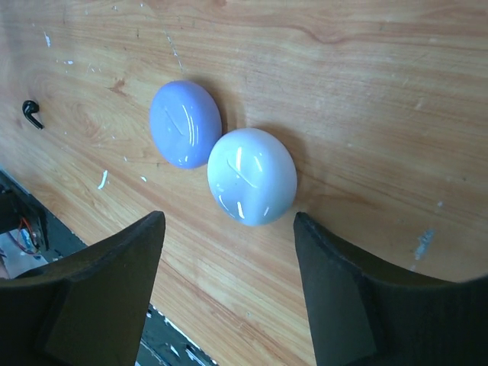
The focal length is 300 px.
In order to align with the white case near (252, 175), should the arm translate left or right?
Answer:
Right.
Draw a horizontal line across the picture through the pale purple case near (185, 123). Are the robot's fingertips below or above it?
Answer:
Below.
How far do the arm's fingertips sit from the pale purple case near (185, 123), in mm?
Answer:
54 mm.
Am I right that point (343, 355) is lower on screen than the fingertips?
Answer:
Yes.
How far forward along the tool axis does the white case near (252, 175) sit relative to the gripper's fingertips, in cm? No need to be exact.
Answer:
1 cm.
